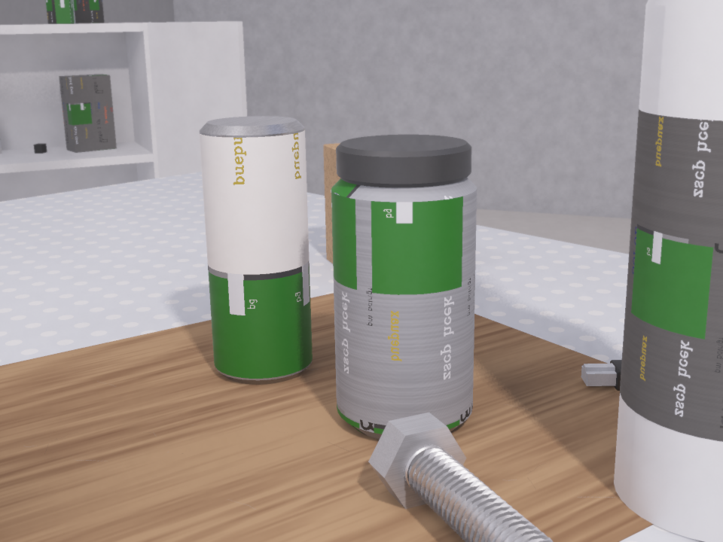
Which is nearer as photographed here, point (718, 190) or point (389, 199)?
point (718, 190)

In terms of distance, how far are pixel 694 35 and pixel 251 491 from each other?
0.235 m

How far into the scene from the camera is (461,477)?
322 millimetres

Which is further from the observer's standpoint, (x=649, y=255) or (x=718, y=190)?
(x=649, y=255)

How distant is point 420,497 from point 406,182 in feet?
0.409

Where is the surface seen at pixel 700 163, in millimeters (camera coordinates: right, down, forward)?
(110, -35, 293)

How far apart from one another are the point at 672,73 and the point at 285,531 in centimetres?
21.2

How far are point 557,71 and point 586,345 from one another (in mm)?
3498

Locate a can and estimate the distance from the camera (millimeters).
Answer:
(257, 247), 444 millimeters

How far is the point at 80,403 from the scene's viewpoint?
44.8 cm

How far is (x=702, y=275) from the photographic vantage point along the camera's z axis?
301 millimetres

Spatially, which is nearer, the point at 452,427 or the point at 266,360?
the point at 452,427

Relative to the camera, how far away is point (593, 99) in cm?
380.2

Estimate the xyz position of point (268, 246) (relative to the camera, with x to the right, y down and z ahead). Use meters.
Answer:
(-0.046, -0.012, 0.445)

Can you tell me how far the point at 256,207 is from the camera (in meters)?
0.439

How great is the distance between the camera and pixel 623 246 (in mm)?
3412

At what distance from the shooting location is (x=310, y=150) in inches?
171.21

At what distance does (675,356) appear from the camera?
31.4cm
